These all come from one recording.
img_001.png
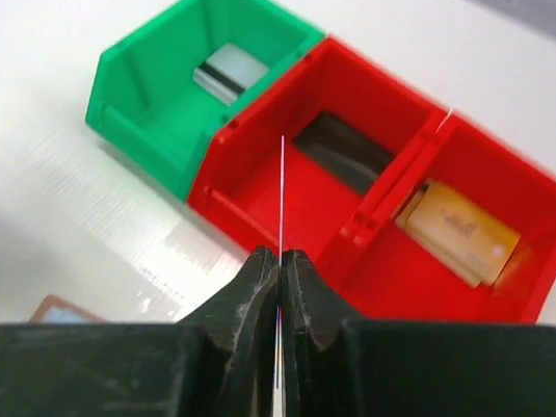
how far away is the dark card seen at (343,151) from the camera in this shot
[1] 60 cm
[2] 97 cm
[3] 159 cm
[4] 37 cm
[4] 37 cm
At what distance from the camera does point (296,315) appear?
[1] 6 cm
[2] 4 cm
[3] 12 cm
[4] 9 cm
[4] 9 cm
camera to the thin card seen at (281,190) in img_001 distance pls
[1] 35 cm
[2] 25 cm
[1] 35 cm
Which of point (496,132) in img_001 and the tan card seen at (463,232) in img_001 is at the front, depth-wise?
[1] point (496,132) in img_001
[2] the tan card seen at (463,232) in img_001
[2] the tan card seen at (463,232) in img_001
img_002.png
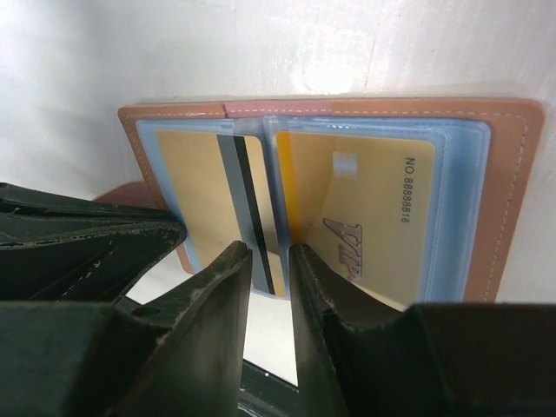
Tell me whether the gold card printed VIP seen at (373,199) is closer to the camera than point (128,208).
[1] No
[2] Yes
[2] Yes
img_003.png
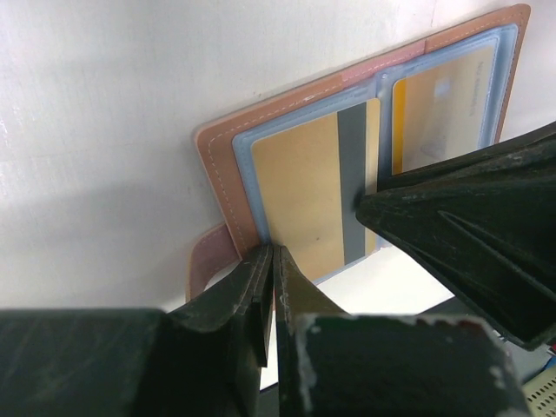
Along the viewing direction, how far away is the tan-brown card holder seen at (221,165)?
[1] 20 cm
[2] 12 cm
[2] 12 cm
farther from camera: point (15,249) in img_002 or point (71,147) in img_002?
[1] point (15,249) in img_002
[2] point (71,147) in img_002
[2] point (71,147) in img_002
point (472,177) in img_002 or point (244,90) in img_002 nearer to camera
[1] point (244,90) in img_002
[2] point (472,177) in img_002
[2] point (472,177) in img_002
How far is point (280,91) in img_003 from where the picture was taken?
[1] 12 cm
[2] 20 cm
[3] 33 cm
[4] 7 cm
[1] 12 cm
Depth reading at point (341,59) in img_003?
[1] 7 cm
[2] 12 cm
[2] 12 cm
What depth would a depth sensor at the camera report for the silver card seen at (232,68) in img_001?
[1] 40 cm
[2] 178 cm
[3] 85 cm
[1] 40 cm
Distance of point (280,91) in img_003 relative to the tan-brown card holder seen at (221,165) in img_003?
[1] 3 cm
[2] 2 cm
[1] 3 cm
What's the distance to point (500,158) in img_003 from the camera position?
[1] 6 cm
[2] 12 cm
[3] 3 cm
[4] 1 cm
[2] 12 cm
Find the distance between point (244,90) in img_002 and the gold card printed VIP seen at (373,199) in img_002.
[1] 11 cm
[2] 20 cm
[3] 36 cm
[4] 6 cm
[4] 6 cm
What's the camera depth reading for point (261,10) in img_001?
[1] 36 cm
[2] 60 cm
[1] 36 cm
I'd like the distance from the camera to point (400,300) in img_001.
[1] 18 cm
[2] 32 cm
[2] 32 cm
